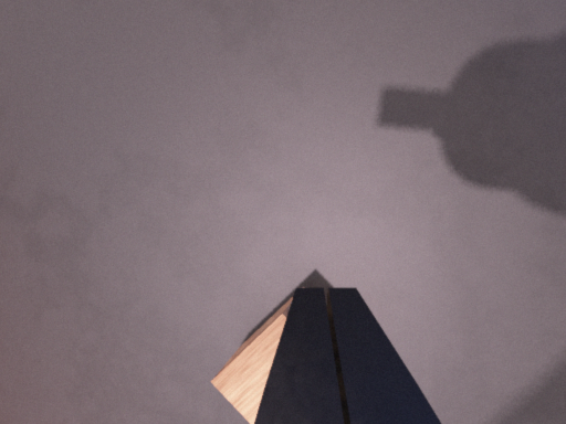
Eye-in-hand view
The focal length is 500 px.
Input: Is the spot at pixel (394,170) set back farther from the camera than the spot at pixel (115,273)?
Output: No
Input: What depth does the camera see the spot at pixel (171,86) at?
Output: 26.3 cm
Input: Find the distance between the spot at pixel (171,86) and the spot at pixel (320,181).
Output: 9.3 cm
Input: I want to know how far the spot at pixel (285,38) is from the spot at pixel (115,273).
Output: 16.5 cm
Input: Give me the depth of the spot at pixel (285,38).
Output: 24.1 cm
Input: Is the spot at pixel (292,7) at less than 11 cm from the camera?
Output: No
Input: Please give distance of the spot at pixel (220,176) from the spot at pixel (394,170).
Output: 9.0 cm
